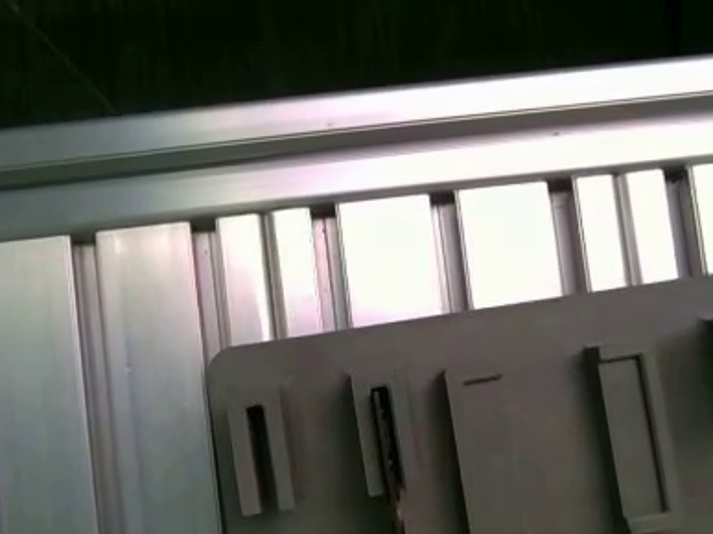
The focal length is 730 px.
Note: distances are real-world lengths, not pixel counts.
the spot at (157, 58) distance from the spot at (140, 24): 2.2 inches
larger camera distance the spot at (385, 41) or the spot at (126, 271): the spot at (385, 41)
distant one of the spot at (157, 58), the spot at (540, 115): the spot at (157, 58)
